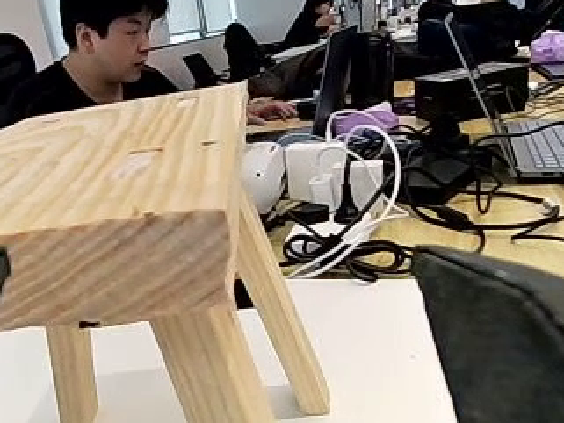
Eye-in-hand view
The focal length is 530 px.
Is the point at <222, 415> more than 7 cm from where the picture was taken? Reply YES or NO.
YES.
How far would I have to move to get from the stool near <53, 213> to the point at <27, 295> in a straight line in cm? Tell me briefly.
Looks like 2.0 cm.
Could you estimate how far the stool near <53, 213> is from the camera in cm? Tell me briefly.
That's 11.8 cm.
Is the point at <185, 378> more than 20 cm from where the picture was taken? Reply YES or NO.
NO.
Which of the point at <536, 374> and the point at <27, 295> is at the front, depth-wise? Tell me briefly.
The point at <536, 374> is in front.
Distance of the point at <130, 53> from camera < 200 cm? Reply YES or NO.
YES.
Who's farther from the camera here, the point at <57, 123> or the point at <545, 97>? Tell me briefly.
The point at <545, 97>.
